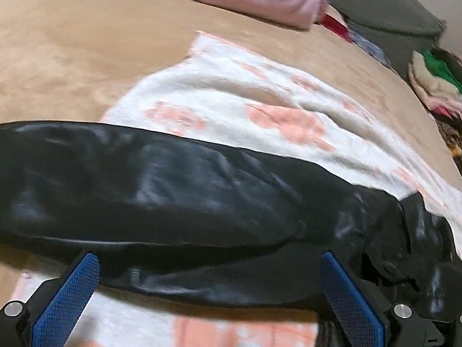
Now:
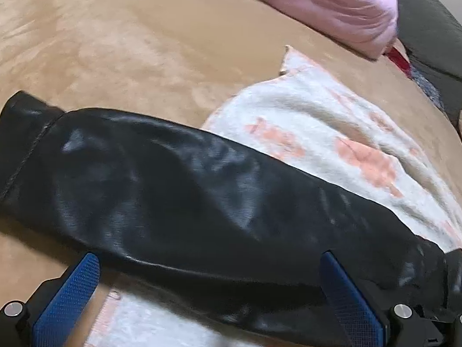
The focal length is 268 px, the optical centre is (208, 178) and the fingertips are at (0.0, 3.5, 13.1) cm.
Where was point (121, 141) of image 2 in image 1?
[20, 145]
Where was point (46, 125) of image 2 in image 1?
out of view
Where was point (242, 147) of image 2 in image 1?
[135, 130]
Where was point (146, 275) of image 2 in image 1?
[48, 253]
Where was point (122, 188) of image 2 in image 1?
[22, 183]
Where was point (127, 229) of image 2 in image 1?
[24, 215]
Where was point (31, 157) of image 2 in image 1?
out of view
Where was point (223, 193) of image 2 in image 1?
[115, 173]
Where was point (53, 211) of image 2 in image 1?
out of view
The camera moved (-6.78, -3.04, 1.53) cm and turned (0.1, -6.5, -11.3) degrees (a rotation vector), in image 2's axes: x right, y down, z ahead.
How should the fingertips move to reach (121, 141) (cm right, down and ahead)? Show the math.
Match in image 1: (20, 145)
Lens distortion: too large to triangulate
Depth by eye ≈ 19.3 cm
Right of the camera ≈ -6.6 cm
Down from the camera ≈ -2.8 cm
Offset = (right, down, depth) - fingertips = (-6.6, -2.8, 19.3) - (0.0, 3.5, 13.1) = (-6.6, -6.3, 6.2) cm
Between the fingers? no
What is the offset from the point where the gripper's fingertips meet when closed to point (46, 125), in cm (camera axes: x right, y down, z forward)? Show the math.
Match in image 1: out of view, so can't triangulate
Depth by eye ≈ 16.7 cm
Right of the camera ≈ -11.8 cm
Down from the camera ≈ -3.9 cm
Offset = (right, down, depth) - fingertips = (-11.8, -3.9, 16.7) - (0.0, 3.5, 13.1) = (-11.8, -7.4, 3.6) cm
Between the fingers? no
